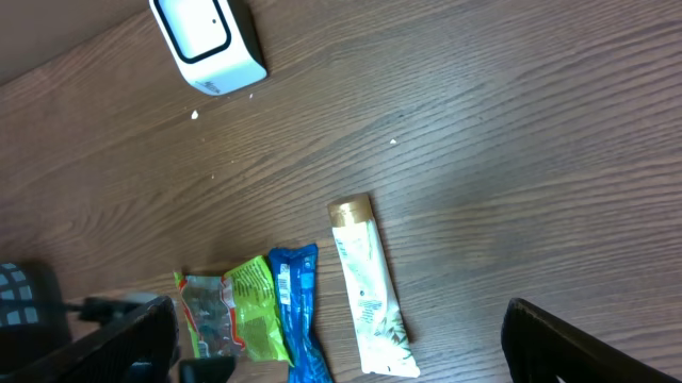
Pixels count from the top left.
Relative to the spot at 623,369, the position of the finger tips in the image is higher.
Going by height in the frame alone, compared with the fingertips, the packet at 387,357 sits lower.
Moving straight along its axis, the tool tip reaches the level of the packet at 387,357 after 7.9 inches.
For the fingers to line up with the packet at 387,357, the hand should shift 2.1 inches to the right.
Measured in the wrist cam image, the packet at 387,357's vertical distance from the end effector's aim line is 10.2 inches down.
